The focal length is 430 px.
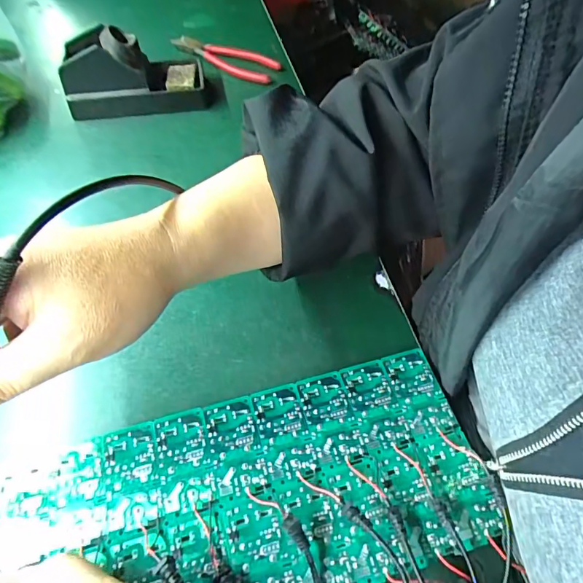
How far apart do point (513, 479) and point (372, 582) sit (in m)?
0.099

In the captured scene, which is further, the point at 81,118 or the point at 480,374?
the point at 81,118

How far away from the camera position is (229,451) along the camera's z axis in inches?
11.17

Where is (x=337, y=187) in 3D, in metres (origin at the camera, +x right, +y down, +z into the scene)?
(0.028, -0.063, 0.265)

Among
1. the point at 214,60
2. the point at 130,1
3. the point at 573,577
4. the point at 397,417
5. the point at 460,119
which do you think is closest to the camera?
the point at 573,577

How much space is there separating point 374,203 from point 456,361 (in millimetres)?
117

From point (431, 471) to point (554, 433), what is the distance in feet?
0.304

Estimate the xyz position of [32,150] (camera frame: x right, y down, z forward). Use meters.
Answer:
(-0.286, -0.156, 0.480)

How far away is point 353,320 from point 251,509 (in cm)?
16.7

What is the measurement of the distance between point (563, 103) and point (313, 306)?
0.226 metres

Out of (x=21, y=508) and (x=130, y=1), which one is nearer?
(x=21, y=508)

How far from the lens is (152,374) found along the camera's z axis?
333 mm

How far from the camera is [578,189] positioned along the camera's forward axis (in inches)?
7.12

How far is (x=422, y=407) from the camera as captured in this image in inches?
11.92

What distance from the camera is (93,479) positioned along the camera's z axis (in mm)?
273

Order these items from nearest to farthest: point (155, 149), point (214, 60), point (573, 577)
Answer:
point (573, 577), point (155, 149), point (214, 60)

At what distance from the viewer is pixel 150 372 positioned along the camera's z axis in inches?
13.18

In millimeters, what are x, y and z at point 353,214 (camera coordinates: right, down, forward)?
(40, -49, 278)

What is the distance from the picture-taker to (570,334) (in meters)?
0.200

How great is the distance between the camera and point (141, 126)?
501 millimetres

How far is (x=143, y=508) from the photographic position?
0.871 feet

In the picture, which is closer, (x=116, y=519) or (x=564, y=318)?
(x=564, y=318)

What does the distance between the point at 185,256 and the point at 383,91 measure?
170 mm
